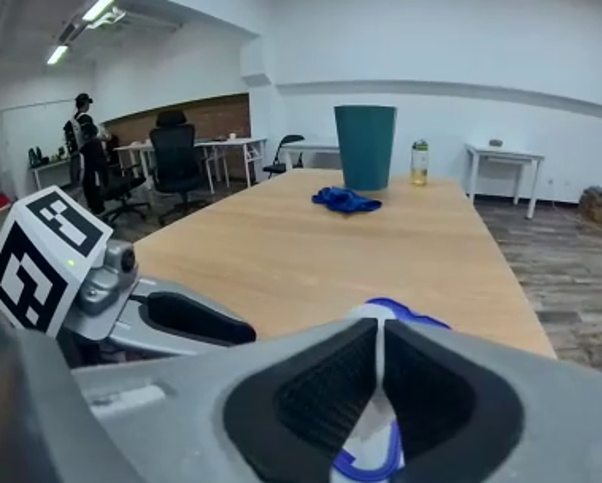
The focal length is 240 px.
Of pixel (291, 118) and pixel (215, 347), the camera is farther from pixel (291, 118).
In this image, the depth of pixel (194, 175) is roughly 2.8 m.
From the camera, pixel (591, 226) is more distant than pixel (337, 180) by 0.4 m.
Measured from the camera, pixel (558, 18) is 0.9 m away.
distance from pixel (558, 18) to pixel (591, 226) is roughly 2.5 m
